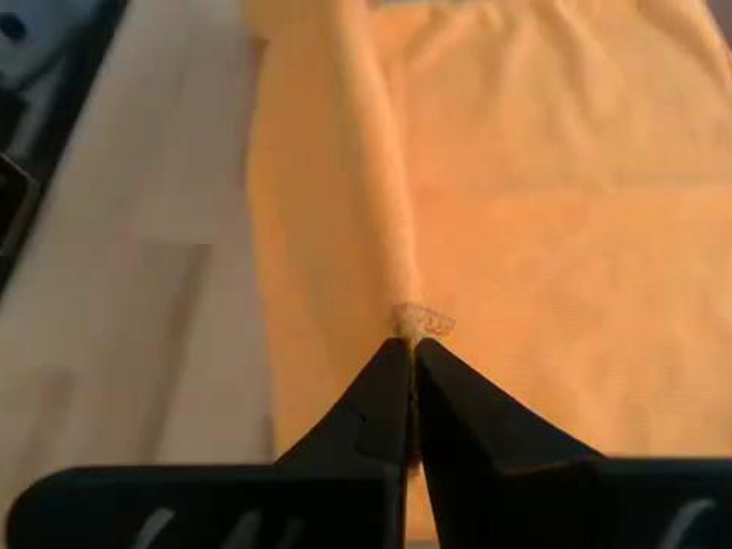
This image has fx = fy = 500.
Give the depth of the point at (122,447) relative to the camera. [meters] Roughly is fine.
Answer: Somewhere near 0.20 m.
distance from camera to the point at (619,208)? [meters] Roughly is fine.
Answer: 0.24 m or so.
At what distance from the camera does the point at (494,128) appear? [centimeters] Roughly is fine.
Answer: I'd say 25 cm.
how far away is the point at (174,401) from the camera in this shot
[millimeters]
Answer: Maybe 212 mm.
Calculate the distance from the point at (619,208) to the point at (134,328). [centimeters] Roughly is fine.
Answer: Around 24 cm, point to point.
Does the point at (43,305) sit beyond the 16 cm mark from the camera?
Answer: yes
